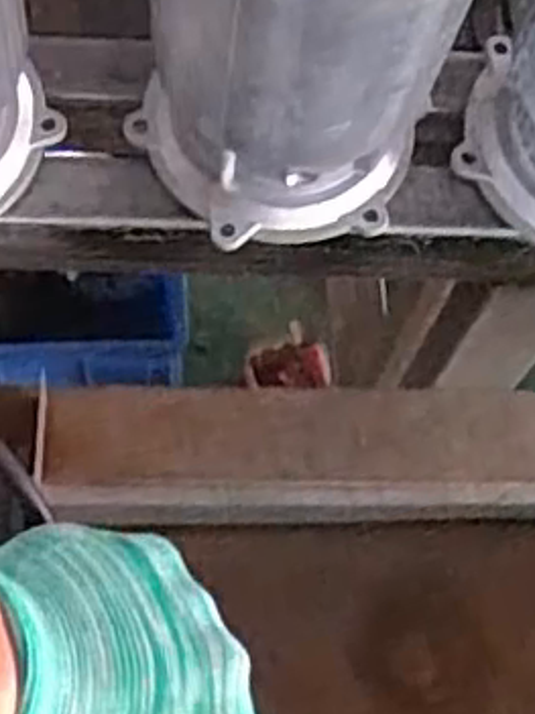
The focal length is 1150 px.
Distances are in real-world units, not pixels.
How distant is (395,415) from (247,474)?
70mm

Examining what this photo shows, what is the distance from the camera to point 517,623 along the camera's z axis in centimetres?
58.5

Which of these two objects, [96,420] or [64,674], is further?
[96,420]

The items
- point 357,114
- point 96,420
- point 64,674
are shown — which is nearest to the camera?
point 64,674

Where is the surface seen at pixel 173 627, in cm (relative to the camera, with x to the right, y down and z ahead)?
(-3.1, 8.7, 39.5)

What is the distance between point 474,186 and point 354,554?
0.617 feet

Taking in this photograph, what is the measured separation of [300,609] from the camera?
58.6 centimetres

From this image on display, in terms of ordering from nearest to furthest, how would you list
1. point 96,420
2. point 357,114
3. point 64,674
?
point 64,674 → point 357,114 → point 96,420

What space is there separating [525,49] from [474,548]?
0.815ft

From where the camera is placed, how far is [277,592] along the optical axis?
0.58m

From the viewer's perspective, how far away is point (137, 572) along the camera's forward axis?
40.5 cm

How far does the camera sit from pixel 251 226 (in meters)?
0.51

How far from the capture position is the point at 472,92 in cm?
54.9

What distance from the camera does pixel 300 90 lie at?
403mm

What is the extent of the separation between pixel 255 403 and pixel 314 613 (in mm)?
134

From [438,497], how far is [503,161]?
0.16 metres

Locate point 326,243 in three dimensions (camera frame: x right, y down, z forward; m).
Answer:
(0.027, -0.053, 0.530)

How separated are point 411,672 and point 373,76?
0.32m

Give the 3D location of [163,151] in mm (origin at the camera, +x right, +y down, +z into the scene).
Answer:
(-48, -95, 526)

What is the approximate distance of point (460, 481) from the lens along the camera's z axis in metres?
0.50

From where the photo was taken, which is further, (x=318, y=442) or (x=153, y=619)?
(x=318, y=442)

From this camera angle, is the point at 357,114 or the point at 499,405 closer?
the point at 357,114

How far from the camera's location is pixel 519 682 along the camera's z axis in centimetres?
58.4
